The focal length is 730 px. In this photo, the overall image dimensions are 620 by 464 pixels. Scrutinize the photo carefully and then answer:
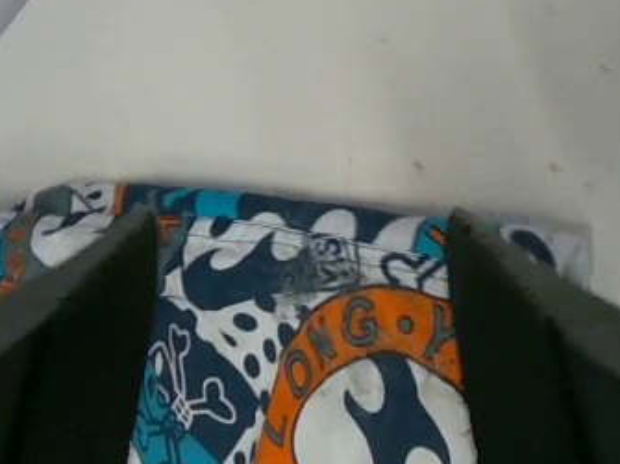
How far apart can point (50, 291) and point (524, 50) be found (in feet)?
0.71

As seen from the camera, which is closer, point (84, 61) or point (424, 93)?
point (424, 93)

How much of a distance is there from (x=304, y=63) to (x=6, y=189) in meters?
0.29

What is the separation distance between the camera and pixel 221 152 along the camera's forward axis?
38.0 centimetres

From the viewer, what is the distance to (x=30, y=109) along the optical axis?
20.14 inches

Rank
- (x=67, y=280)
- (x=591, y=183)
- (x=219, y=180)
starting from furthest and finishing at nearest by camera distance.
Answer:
(x=219, y=180)
(x=591, y=183)
(x=67, y=280)

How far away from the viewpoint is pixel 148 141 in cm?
42.2

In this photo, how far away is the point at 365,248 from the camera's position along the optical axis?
0.30 meters

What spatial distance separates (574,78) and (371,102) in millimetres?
88

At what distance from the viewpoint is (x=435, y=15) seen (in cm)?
29.5

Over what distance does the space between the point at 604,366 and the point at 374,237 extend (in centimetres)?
22.1

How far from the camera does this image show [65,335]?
9.6 cm

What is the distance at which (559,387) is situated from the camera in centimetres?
9.2

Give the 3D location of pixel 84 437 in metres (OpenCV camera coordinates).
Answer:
(-0.031, 0.028, 0.102)

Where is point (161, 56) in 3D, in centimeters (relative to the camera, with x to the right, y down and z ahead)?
(-8.5, -10.0, 41.4)

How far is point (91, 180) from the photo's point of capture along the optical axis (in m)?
0.46

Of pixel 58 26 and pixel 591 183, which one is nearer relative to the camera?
pixel 591 183

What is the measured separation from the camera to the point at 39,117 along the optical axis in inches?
19.85

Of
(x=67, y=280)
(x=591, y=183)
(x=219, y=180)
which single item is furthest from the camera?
(x=219, y=180)

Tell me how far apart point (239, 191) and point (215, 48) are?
7.7 cm

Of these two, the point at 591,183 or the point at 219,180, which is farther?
the point at 219,180

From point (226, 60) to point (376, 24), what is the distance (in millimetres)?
95

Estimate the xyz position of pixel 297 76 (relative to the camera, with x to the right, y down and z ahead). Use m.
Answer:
(-0.008, -0.073, 0.345)
